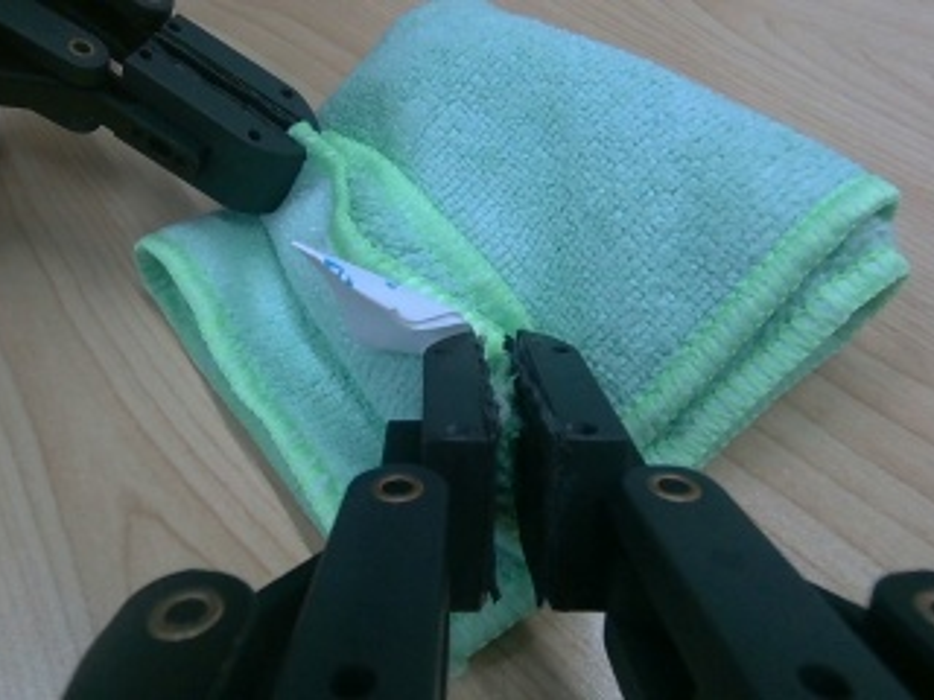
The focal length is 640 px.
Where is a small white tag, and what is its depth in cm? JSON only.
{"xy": [398, 322], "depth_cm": 9.9}
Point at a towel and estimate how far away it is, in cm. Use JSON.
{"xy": [617, 217], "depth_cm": 9.9}
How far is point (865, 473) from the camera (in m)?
0.113
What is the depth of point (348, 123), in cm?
14.8
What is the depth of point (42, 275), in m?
0.171
